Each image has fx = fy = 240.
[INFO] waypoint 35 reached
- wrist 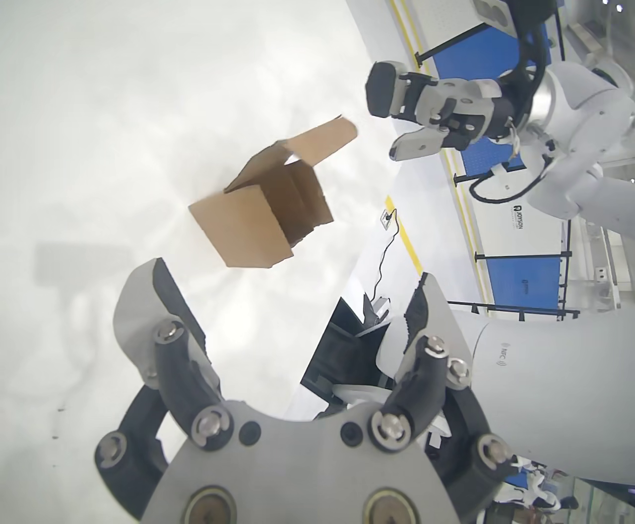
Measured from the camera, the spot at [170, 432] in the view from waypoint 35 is 23.7 centimetres away.
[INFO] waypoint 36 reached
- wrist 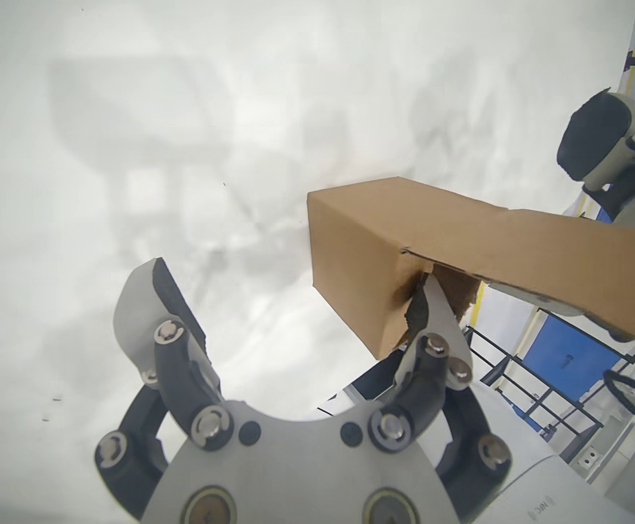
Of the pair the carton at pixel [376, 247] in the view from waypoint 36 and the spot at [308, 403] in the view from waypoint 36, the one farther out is the spot at [308, 403] in the view from waypoint 36.
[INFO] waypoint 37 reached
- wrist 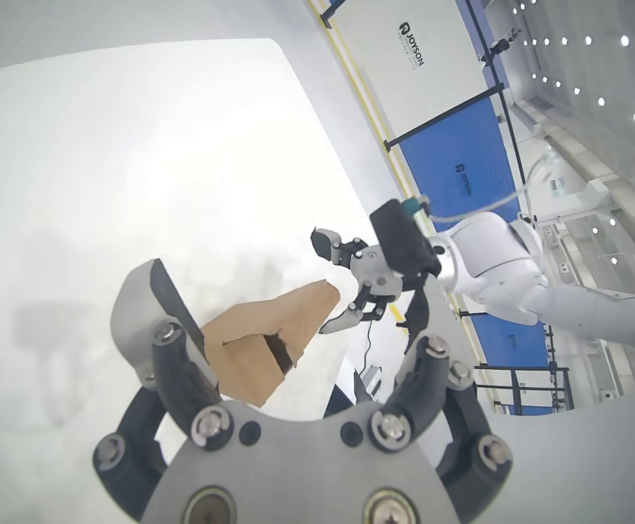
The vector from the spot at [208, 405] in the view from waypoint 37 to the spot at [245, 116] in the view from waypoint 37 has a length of 45.0 centimetres.
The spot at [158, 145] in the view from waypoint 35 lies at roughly 23.3 centimetres from the camera.
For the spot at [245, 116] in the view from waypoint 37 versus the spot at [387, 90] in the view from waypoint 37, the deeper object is the spot at [387, 90] in the view from waypoint 37.
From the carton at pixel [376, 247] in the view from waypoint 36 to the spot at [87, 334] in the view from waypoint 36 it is 17.1 centimetres.
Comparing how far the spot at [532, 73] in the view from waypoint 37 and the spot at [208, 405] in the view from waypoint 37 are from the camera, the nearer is the spot at [208, 405] in the view from waypoint 37.
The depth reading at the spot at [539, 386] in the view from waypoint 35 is 29.4 centimetres.
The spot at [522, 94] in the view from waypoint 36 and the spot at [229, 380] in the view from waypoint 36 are 38.3 centimetres apart.
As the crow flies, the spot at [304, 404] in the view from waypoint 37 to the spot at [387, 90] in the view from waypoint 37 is 300.5 centimetres.
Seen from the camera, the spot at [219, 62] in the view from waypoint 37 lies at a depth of 37.0 centimetres.
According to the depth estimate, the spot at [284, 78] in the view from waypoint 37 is 49.8 centimetres from the camera.
